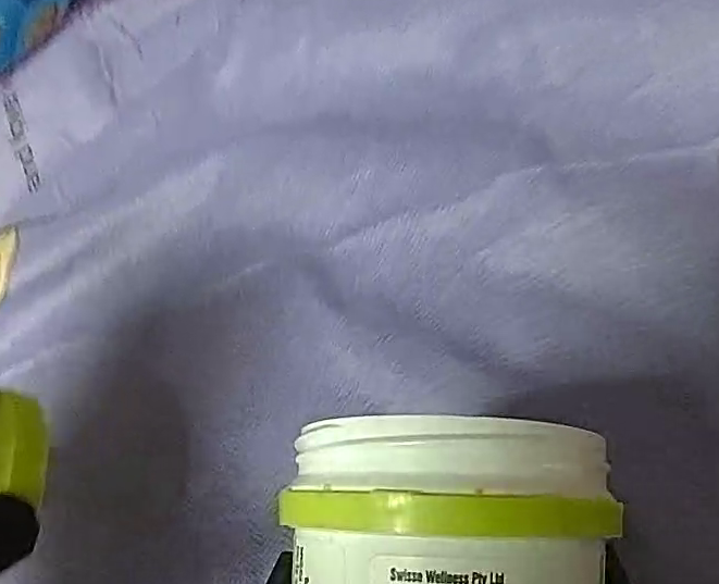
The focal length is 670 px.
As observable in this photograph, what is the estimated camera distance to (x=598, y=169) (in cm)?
18.7

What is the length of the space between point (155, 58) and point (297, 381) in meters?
0.229

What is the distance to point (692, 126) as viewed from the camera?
17.7 centimetres

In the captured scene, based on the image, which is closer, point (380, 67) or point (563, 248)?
point (563, 248)

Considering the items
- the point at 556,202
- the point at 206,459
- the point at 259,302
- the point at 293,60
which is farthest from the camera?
the point at 293,60

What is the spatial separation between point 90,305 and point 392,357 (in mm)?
154

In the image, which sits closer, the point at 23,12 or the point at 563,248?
the point at 563,248

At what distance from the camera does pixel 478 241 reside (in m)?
0.197

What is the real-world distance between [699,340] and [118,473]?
19.7 centimetres

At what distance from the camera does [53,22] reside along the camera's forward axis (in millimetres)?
390

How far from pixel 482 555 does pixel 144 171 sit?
0.264 m

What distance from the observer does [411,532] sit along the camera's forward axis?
8.0cm

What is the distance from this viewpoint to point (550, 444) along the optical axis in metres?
0.085

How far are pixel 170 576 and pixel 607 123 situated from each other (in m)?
0.198

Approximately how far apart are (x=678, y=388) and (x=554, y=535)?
0.087 meters

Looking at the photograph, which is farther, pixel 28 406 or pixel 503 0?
pixel 503 0

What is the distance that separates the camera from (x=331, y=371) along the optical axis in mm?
202

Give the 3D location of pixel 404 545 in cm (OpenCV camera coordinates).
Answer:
(0.5, 3.2, 8.0)

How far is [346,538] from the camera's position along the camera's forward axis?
0.280 feet

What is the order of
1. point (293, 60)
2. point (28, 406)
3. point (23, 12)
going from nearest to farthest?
point (28, 406) → point (293, 60) → point (23, 12)

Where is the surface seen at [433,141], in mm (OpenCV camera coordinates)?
(24, -52, 224)

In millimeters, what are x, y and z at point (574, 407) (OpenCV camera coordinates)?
(54, 28, 160)

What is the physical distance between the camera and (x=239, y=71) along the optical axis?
0.302 metres
